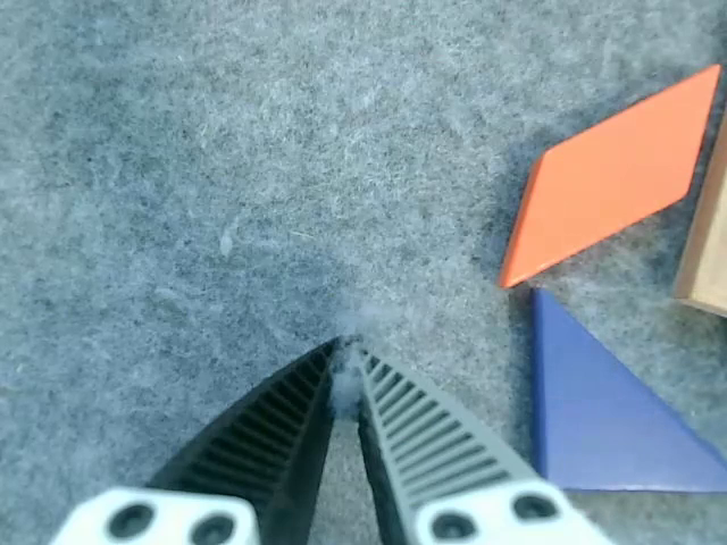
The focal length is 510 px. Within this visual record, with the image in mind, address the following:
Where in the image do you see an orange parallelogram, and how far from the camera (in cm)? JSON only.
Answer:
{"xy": [613, 172], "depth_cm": 12.1}

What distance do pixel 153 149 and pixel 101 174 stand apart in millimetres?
16

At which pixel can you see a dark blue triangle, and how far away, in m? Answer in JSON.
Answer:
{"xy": [602, 420], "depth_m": 0.118}

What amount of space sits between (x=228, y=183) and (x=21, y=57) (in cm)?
7.1

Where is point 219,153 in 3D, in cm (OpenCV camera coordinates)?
(-3.8, -3.2, 13.8)

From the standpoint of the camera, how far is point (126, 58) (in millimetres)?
142

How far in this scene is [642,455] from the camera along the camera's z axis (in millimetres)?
116

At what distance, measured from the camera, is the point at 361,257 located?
0.438 ft

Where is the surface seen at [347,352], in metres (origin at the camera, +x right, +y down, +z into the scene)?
(-0.004, 0.020, 0.131)

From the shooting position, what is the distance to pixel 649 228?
0.423 feet

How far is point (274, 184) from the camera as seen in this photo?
0.448 ft

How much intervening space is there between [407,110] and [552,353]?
0.071 metres

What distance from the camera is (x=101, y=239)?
13.8cm

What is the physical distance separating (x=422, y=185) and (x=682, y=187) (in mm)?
61

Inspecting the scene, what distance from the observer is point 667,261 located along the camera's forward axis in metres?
0.128

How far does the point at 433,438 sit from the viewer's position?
0.091m
